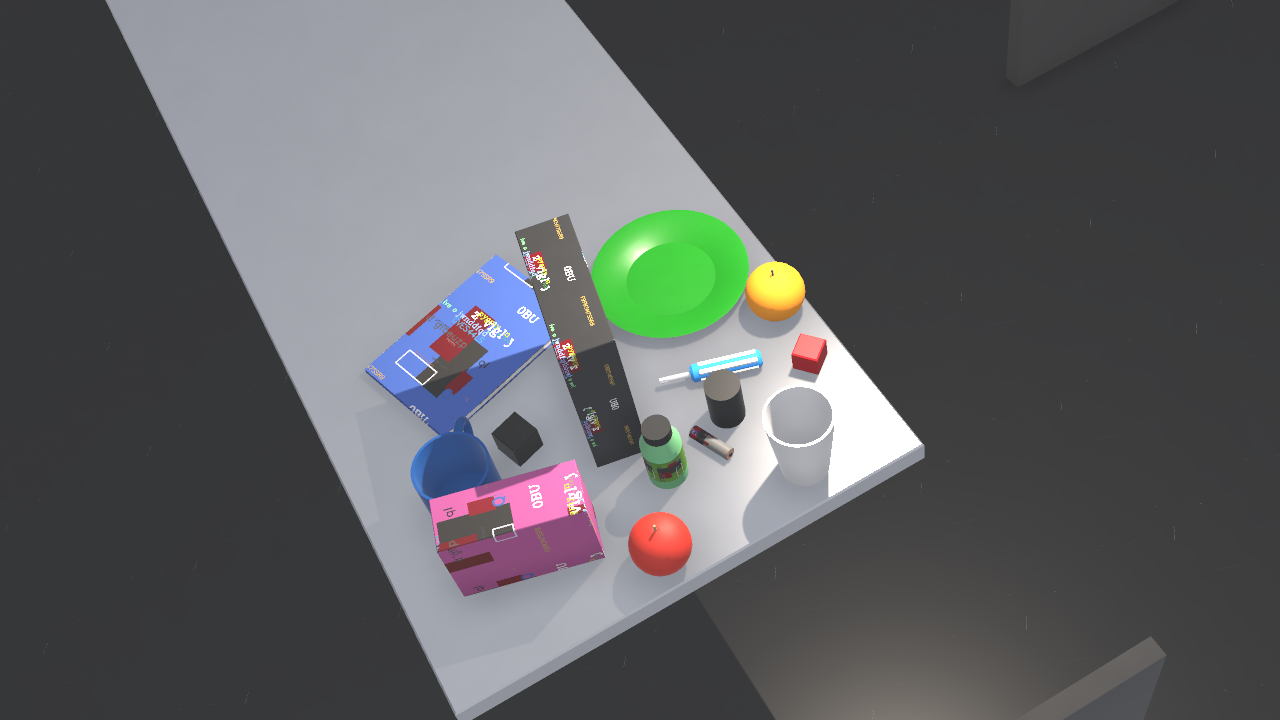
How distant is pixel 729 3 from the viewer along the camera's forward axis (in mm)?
3191

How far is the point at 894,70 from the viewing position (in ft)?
9.85

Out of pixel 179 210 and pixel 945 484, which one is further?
pixel 179 210

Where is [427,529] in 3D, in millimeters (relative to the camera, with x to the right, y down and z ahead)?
(-224, 179, 1533)

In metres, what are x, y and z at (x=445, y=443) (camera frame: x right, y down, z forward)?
(-0.202, 0.087, 1.504)

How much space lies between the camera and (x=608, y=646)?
7.854ft

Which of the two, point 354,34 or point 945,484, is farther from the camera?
point 945,484

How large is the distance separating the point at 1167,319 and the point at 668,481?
1.41 m

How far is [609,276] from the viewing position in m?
1.67

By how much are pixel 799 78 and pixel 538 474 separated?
180.5 cm

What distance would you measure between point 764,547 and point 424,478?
1.177ft

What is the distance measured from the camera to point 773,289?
1.56 meters

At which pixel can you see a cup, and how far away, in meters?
[798, 426], 1.489 meters

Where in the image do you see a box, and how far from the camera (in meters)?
[581,338], 1.380 meters

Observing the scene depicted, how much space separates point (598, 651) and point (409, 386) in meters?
0.91

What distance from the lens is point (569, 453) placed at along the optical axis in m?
1.56

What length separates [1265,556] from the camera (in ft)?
7.55

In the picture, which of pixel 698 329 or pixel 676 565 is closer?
pixel 676 565

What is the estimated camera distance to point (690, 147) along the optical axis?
2975 millimetres
